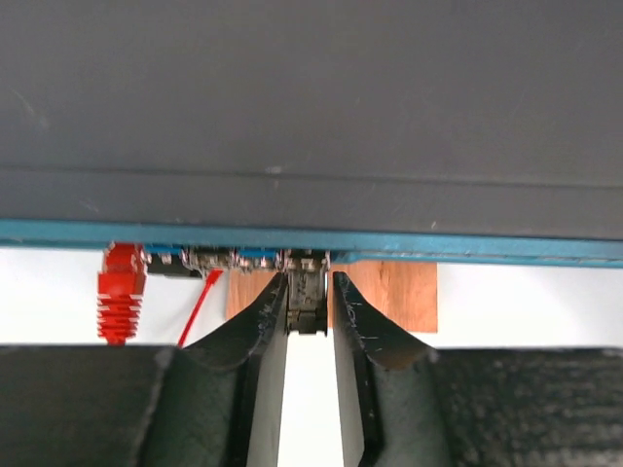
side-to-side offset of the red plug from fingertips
6.4 centimetres left.
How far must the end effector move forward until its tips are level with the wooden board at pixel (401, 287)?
13.1 centimetres.
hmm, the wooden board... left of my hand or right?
Right.
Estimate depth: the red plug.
12.8 centimetres.
